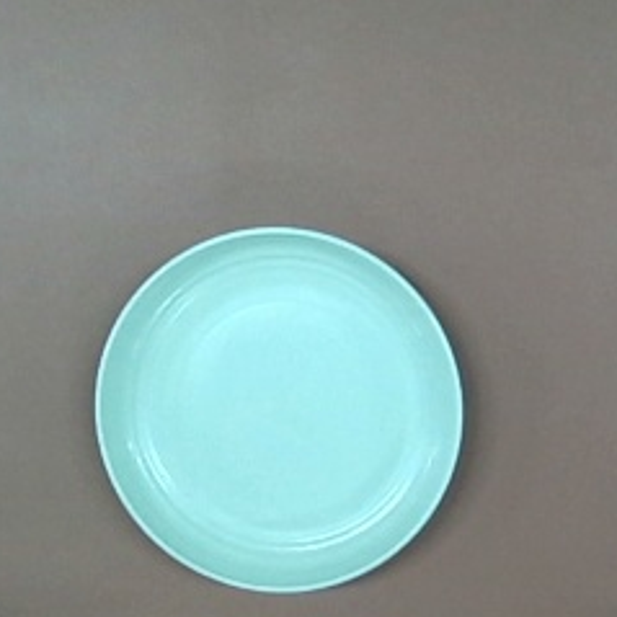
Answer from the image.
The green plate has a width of 19.8 centimetres.
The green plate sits 55.6 centimetres from the camera.
